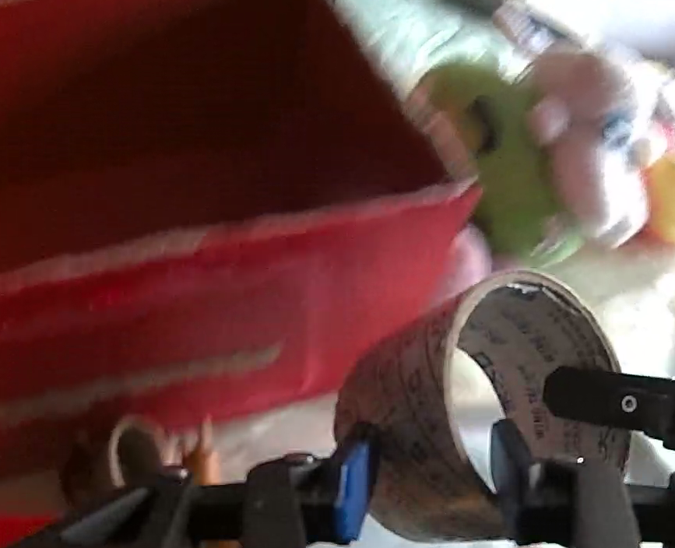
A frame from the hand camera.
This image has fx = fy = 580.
estimated 3D distance, the point at (671, 143) to the point at (622, 199): 5.3 inches
camera-nearest of the point at (666, 33) and the point at (536, 110): The point at (536, 110)
sensor-to-point at (671, 143) distance: 14.7 inches
straight-line distance the point at (666, 33) to the point at (536, 110): 35.7 inches
the point at (385, 235) z-depth: 7.6 inches
nearest pick (the point at (71, 394), the point at (622, 199)): The point at (71, 394)
depth reading for the point at (195, 30): 11.8 inches
the point at (71, 394)–the point at (195, 30) distance: 8.2 inches
